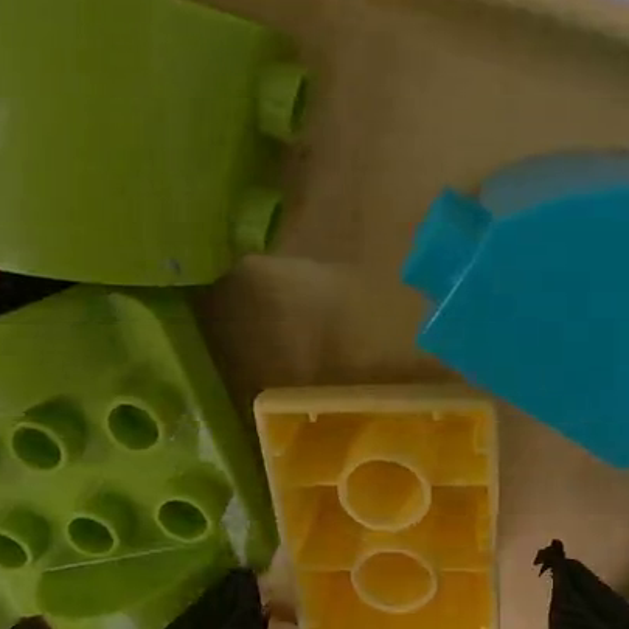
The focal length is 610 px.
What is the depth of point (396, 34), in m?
0.080
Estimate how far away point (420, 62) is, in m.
0.081
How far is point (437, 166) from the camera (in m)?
0.087
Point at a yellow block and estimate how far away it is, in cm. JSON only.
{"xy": [474, 576], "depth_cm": 9.5}
